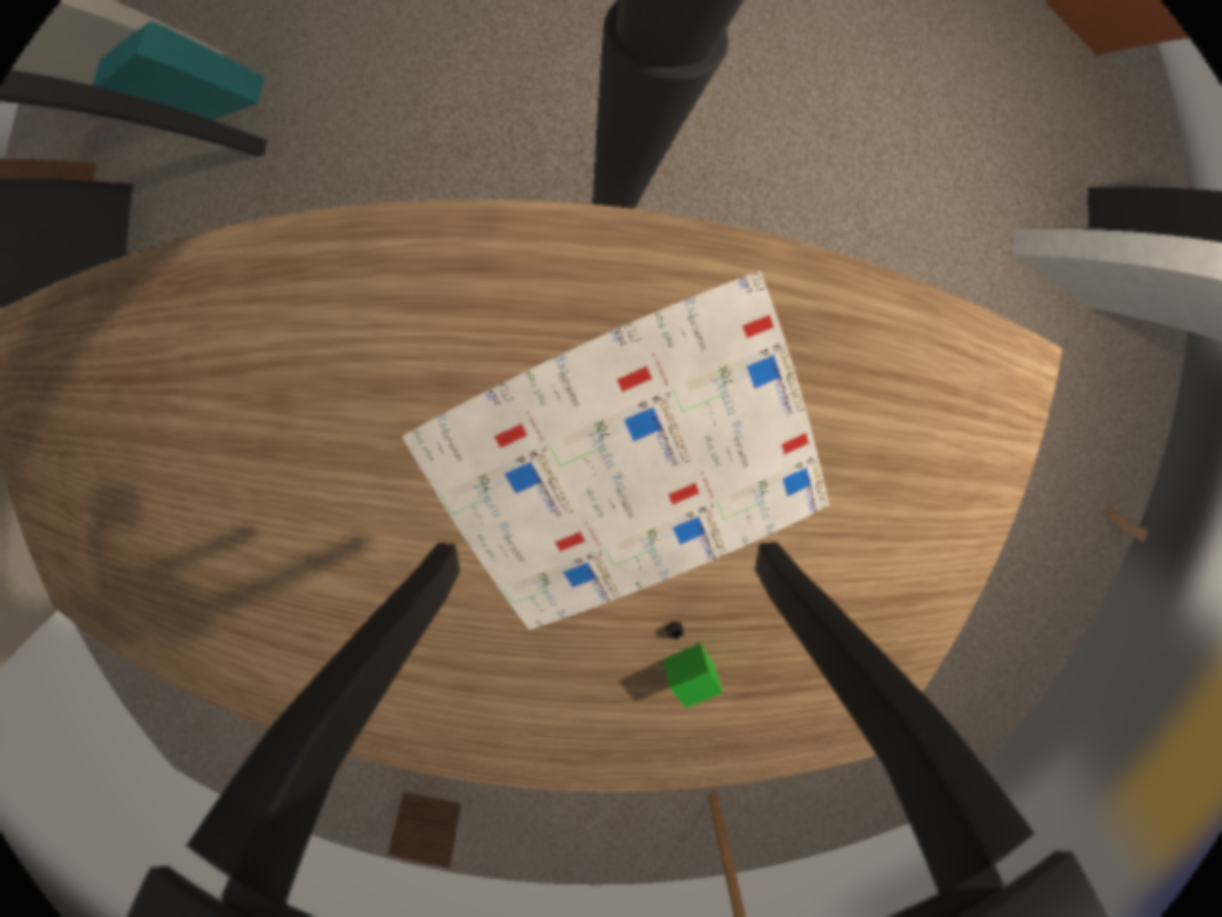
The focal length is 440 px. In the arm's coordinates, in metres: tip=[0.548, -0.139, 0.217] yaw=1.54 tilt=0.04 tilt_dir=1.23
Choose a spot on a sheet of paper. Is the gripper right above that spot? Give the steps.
Sheet of paper: at (631, 455)
Spot straight below the gripper: (596, 417)
Offset right in the image ≈ 0.026 m
Offset up in the image ≈ -0.029 m
Image right, in the arm's axes = (cos(yaw), sin(yaw)) = (cos(1.54), sin(1.54)) = (0.031, 1.000)
Image up, in the arm's axes = (-sin(yaw), cos(yaw)) = (-1.000, 0.031)
Move = offset right · image right + offset up · image up = 0.026 · (0.031, 1.000) + (-0.029) · (-1.000, 0.031) = (0.030, 0.025) m
Target = tip + move = (0.548, -0.139) + (0.030, 0.025) = (0.578, -0.114) m
Distance to move = √(0.030² + 0.025²) = 0.039 m
Lined up (within 0.02 m)? 0.039 ≥ 0.02, so no
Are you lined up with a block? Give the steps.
Block: at (692, 675)
Spot straight below the gripper: (596, 417)
Offset right in the image ≈ 0.086 m
Offset up in the image ≈ -0.234 m
Image right, in the arm's axes = (cos(yaw), sin(yaw)) = (cos(1.54), sin(1.54)) = (0.031, 1.000)
Image up, in the arm's axes = (-sin(yaw), cos(yaw)) = (-1.000, 0.031)
Move = offset right · image right + offset up · image up = 0.086 · (0.031, 1.000) + (-0.234) · (-1.000, 0.031) = (0.237, 0.079) m
Target = tip + move = (0.548, -0.139) + (0.237, 0.079) = (0.785, -0.060) m
Distance to move = √(0.237² + 0.079²) = 0.250 m
Lined up (within 0.02 m)? 0.250 ≥ 0.02, so no
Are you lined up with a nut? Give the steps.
Nut: at (676, 633)
Spot straight below the gripper: (596, 417)
Offset right in the image ≈ 0.074 m
Offset up in the image ≈ -0.208 m
Image right, in the arm's axes = (cos(yaw), sin(yaw)) = (cos(1.54), sin(1.54)) = (0.031, 1.000)
Image up, in the arm's axes = (-sin(yaw), cos(yaw)) = (-1.000, 0.031)
Move = offset right · image right + offset up · image up = 0.074 · (0.031, 1.000) + (-0.208) · (-1.000, 0.031) = (0.210, 0.068) m
Target = tip + move = (0.548, -0.139) + (0.210, 0.068) = (0.758, -0.071) m
Distance to move = √(0.210² + 0.068²) = 0.221 m
Lined up (within 0.02 m)? 0.221 ≥ 0.02, so no
